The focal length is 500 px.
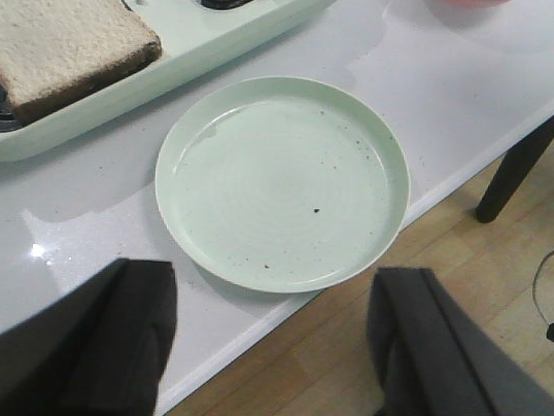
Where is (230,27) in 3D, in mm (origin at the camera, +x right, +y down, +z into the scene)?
(-36, -140, 385)

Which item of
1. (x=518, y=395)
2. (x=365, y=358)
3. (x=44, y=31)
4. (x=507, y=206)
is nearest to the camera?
(x=518, y=395)

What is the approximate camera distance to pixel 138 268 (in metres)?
0.110

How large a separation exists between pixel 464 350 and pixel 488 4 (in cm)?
45.1

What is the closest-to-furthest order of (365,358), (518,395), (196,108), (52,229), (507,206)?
(518,395) < (52,229) < (196,108) < (365,358) < (507,206)

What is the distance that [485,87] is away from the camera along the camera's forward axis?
1.446 feet

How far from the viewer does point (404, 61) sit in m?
0.453

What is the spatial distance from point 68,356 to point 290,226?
11.24 inches

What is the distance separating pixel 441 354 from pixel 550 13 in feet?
1.696

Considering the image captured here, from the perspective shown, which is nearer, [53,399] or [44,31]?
[53,399]

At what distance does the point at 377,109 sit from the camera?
42.4cm

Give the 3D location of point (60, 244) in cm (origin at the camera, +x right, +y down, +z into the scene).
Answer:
(-15.1, 2.5, 35.6)

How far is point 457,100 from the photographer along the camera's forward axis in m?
0.433

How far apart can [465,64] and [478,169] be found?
0.368ft

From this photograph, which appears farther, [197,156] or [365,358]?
[365,358]

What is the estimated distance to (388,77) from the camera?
443 millimetres

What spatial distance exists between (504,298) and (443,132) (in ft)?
3.019

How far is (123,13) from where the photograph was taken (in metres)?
0.350

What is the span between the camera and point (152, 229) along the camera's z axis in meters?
0.364

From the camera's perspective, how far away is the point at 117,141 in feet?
1.305

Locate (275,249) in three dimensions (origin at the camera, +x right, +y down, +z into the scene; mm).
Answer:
(-1, 29, 354)

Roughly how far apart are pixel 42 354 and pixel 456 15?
502 mm

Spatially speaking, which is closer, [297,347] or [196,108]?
[196,108]
